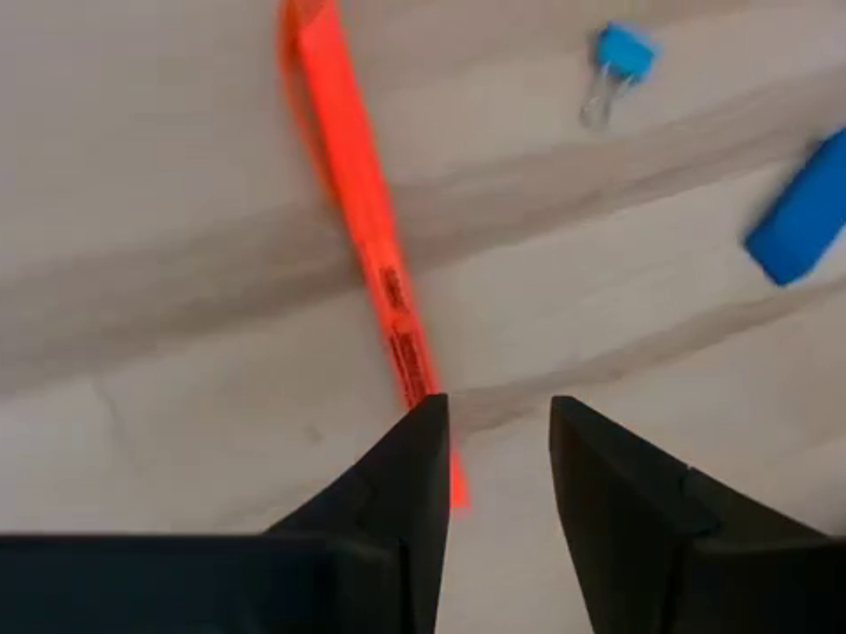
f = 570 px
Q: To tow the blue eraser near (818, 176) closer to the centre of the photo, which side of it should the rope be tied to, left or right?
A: left
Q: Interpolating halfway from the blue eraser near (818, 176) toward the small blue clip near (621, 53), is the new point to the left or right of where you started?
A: left
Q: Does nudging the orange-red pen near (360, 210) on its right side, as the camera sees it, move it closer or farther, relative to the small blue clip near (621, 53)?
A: farther
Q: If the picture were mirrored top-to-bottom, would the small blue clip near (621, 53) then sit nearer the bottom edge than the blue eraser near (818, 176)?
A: yes
